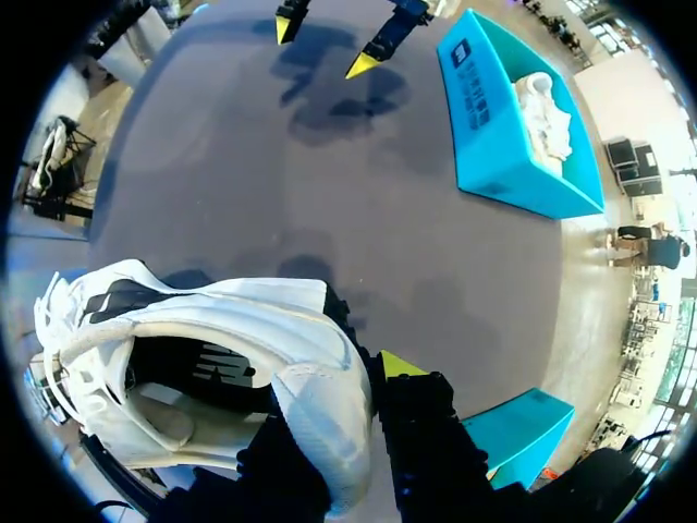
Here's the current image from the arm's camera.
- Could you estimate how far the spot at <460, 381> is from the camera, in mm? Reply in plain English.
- The range from the camera to the spot at <460, 381> is 327 mm.
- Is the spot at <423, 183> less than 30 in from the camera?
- Yes
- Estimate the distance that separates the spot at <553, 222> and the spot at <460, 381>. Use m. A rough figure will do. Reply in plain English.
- A string stretched from the spot at <553, 222> to the spot at <460, 381> would measure 0.40 m.
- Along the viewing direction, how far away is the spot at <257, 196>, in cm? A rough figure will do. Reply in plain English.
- The spot at <257, 196> is at a depth of 25 cm.
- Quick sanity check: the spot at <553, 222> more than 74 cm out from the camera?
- No
